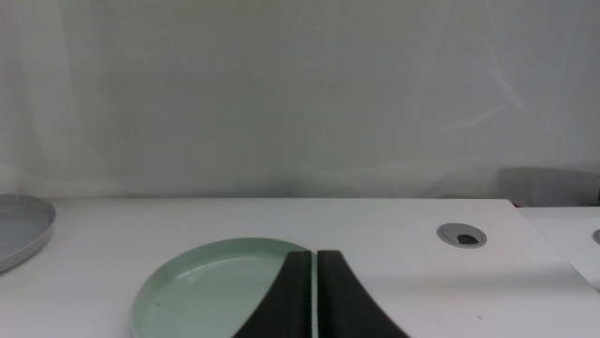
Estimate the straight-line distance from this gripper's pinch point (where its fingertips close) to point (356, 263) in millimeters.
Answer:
352

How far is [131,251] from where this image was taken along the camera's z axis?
18.75 inches

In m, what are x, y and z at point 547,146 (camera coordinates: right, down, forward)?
(0.367, -0.031, 0.635)

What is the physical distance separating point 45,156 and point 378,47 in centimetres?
46.4

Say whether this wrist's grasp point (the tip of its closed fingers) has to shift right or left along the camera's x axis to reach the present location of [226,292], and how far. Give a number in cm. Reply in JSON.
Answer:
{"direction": "left", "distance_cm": 7.8}

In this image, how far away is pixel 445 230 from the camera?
52.6cm

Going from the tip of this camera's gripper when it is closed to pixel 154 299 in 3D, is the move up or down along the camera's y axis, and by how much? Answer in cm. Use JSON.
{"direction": "down", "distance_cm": 9.1}

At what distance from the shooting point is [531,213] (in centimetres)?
59.1

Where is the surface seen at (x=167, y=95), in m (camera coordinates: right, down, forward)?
(-0.172, -0.094, 0.550)

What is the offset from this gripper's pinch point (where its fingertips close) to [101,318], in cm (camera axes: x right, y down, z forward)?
(-18.2, 10.2, 25.9)

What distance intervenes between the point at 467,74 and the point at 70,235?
544 millimetres

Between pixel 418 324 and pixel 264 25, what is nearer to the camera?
pixel 418 324

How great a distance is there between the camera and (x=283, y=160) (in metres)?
0.60

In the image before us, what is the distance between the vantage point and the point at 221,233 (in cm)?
51.3

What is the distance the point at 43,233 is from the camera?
0.48 m

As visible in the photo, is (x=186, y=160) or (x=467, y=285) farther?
(x=186, y=160)

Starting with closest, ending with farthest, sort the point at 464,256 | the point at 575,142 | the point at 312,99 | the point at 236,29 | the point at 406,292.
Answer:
the point at 406,292, the point at 464,256, the point at 236,29, the point at 312,99, the point at 575,142

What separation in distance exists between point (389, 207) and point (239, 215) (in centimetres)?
20.3

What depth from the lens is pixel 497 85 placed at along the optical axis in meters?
0.59

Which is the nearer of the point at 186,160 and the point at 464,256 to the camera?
the point at 464,256

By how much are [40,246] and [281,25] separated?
14.94 inches

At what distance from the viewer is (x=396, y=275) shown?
1.448 feet

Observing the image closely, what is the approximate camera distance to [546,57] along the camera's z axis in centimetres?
58.0

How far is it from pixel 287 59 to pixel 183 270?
28.6 centimetres

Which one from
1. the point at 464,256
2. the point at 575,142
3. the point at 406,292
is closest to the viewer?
the point at 406,292

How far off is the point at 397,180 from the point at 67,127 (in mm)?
461

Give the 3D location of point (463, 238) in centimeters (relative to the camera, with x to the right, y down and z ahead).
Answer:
(19.5, 8.5, 51.0)
